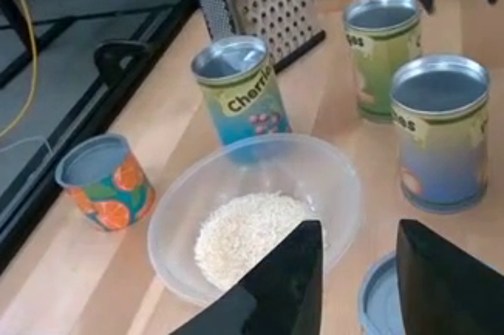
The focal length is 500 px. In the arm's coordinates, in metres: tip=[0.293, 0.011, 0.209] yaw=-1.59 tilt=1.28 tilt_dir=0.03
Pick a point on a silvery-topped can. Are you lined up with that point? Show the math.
Silvery-topped can: at (232, 64)
Spot straight below the gripper: below the picture
Gap right in the picture ~ -0.095 m
Gap up in the picture ~ 0.314 m
Picture right, in the arm's axes = (cos(yaw), sin(yaw)) = (cos(-1.59), sin(-1.59)) = (-0.019, -1.000)
Picture up, in the arm's axes = (-sin(yaw), cos(yaw)) = (1.000, -0.019)
Move = gap right * picture right + gap up * picture up = -0.095 * (-0.019, -1.000) + 0.314 * (1.000, -0.019) = (0.316, 0.089) m
Target = tip + move = (0.293, 0.011) + (0.316, 0.089) = (0.609, 0.100) m
Distance to move = sqrt(0.316**2 + 0.089**2) = 0.328 m
Lined up (within 0.02 m)? 0.328 >= 0.02, so no
